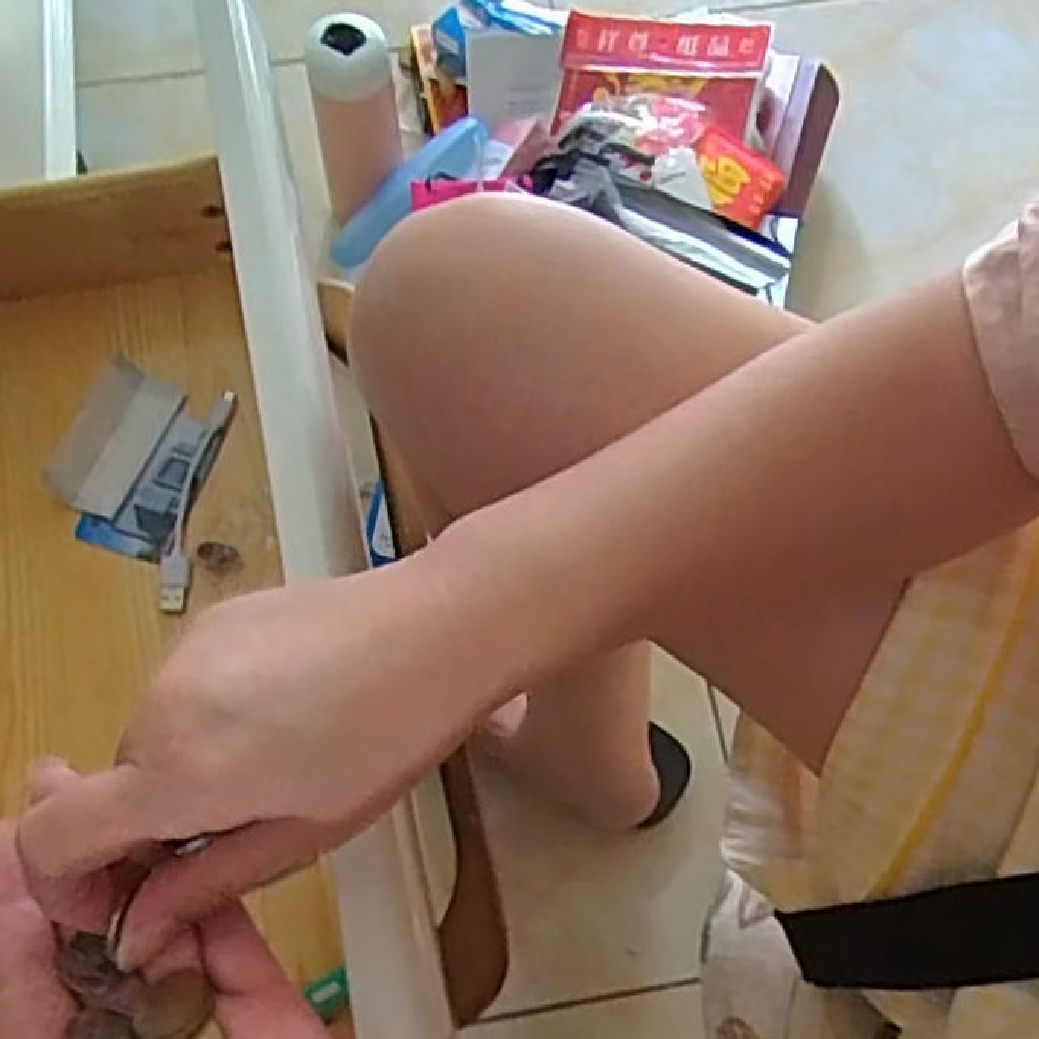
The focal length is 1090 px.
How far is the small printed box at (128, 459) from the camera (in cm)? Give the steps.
Edge pixels: (167, 379), (86, 542)
Real size: about 9.7 cm
Size in pixels = sqrt((167 - 86)^2 + (542 - 379)^2) = 182 px
Distance from the camera = focal length * real size / size in pixels = 1090 * 9.7 / 182 = 58.1 cm
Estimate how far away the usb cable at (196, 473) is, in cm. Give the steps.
Edge pixels: (224, 391), (168, 615)
Real size: about 12.4 cm
Size in pixels = sqrt((224 - 168)^2 + (615 - 391)^2) = 231 px
Distance from the camera = focal length * real size / size in pixels = 1090 * 12.4 / 231 = 58.5 cm
